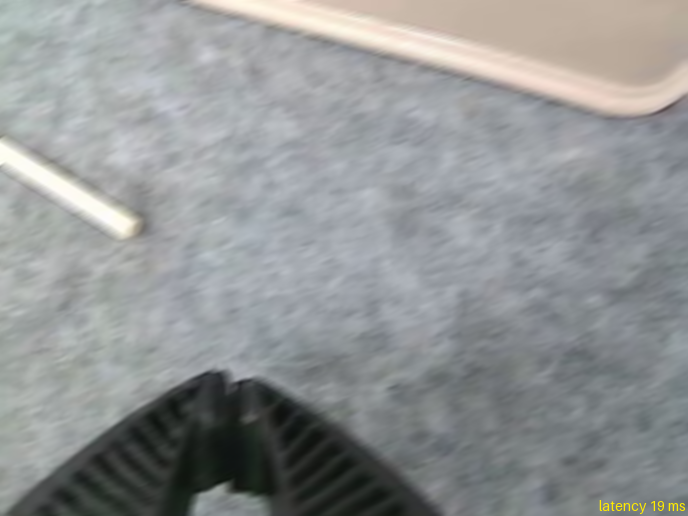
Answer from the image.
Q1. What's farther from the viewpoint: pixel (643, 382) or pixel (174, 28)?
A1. pixel (174, 28)

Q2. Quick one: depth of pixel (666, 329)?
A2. 0.163 m

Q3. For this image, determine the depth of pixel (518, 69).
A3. 0.181 m

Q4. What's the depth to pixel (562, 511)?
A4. 0.150 m

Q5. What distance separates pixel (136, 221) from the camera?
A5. 0.171 m

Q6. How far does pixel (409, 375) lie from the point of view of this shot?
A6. 0.161 m

